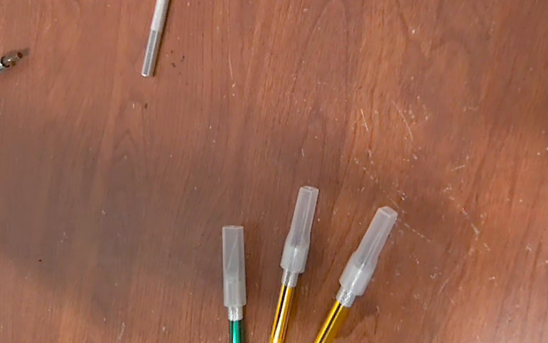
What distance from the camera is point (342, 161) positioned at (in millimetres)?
238

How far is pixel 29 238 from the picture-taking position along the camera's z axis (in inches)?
15.16

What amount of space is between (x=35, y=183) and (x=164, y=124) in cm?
14.4

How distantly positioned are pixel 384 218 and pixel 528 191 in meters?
0.06

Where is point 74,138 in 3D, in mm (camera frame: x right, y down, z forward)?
(-145, -24, 352)

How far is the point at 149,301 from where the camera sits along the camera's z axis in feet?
1.02

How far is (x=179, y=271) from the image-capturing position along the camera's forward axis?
0.30 m

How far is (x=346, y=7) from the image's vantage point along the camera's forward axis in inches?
9.22

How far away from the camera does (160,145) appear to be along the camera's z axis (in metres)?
0.30

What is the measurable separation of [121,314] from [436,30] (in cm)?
25.5

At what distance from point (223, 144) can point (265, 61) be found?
0.167 feet

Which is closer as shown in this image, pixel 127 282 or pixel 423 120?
pixel 423 120

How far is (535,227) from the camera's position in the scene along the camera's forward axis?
0.19 m

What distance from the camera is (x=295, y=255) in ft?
0.79

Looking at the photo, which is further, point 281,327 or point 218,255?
point 218,255

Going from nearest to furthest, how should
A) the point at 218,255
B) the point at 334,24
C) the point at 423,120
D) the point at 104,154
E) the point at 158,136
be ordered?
the point at 423,120 < the point at 334,24 < the point at 218,255 < the point at 158,136 < the point at 104,154

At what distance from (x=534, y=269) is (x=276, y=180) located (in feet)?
0.42

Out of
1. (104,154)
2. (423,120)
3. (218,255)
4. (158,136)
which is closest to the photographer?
(423,120)

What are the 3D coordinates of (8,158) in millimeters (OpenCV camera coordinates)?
(-220, -11, 401)

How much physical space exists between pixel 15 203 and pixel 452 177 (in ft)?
1.13

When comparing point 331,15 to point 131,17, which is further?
point 131,17

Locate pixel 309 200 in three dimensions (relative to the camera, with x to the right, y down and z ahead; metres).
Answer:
(0.017, 0.013, 0.239)

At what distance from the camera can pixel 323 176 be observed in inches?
9.59
